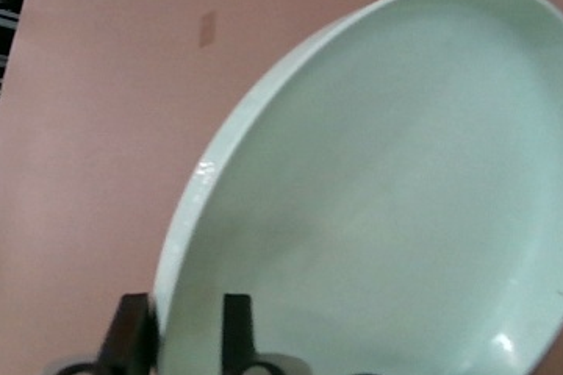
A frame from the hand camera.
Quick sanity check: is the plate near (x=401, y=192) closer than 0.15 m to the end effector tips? Yep
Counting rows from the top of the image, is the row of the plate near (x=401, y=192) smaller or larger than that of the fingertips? Smaller
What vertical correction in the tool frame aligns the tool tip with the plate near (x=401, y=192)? Up by 0.029 m
